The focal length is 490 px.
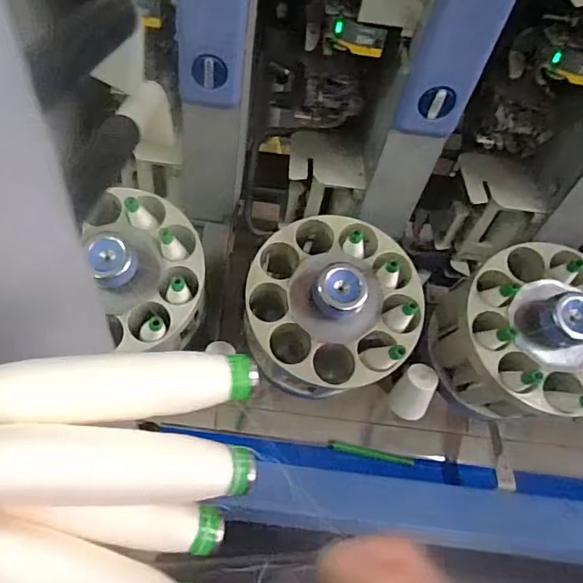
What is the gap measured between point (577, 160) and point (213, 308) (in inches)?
25.86

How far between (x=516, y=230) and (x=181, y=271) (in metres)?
0.63

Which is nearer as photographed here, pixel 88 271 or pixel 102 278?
pixel 88 271

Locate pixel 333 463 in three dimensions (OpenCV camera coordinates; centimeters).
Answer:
(9.8, 42.5, 123.7)

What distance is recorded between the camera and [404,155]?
78.2 centimetres

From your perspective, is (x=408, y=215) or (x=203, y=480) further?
(x=408, y=215)

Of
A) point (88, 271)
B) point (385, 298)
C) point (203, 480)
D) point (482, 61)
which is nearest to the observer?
point (203, 480)

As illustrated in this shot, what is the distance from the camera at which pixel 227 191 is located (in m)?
0.86

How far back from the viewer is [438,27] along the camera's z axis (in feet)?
1.98

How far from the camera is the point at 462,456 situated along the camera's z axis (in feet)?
4.42

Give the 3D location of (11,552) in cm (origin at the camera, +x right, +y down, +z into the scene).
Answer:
(-12.6, 11.8, 21.3)

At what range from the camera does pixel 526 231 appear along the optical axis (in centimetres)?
94.0

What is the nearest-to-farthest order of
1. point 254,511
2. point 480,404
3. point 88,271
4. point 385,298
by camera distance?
point 88,271 < point 385,298 < point 480,404 < point 254,511

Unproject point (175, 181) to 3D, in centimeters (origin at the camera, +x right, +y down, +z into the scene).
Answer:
(-21.7, -20.4, 90.1)

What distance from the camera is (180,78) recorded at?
668mm

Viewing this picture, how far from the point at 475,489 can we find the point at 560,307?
0.77 metres

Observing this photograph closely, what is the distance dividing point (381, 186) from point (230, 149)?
10.19 inches

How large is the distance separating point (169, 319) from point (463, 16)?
51.7cm

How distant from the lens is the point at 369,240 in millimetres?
755

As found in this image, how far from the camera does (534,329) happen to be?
72.3 cm

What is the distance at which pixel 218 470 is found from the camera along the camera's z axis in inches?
10.07

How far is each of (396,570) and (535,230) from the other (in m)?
0.76

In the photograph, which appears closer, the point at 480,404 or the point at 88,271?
the point at 88,271
